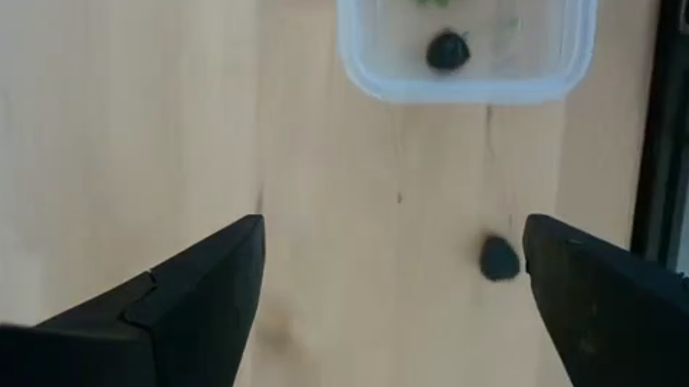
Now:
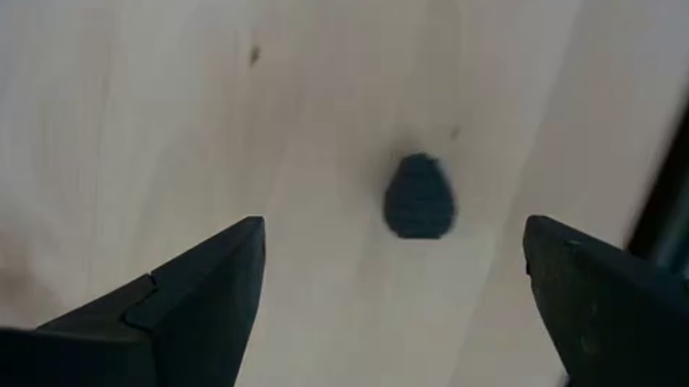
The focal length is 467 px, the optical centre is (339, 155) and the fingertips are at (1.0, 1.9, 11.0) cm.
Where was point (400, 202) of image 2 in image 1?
[488, 263]
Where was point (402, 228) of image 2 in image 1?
[492, 276]
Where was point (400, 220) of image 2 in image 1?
[490, 272]
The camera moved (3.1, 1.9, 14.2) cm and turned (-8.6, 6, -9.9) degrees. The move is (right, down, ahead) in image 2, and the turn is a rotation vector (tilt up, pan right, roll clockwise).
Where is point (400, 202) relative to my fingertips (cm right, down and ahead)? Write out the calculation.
In image 1: (488, 263)
Lens distortion: small, but the point shifts too little to triangulate reliably
Depth ~ 14.9 cm
Right of the camera = (x - centre x) * depth / focal length = (400 - 339) * 14.9 / 467 = 1.9 cm
Down from the camera = (y - centre y) * depth / focal length = (202 - 155) * 14.9 / 467 = 1.5 cm
From the fingertips = (right, down, depth) - fingertips = (1.9, 1.5, 14.9) - (1.0, 1.9, 11.0) = (0.9, -0.4, 3.9) cm
Between the fingers? no
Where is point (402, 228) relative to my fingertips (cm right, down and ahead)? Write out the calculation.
In image 1: (492, 276)
Lens distortion: small, but the point shifts too little to triangulate reliably
Depth ~ 14.8 cm
Right of the camera = (x - centre x) * depth / focal length = (402 - 339) * 14.8 / 467 = 2.0 cm
Down from the camera = (y - centre y) * depth / focal length = (228 - 155) * 14.8 / 467 = 2.3 cm
From the fingertips = (right, down, depth) - fingertips = (2.0, 2.3, 14.8) - (1.0, 1.9, 11.0) = (1.0, 0.4, 3.8) cm
Between the fingers? no
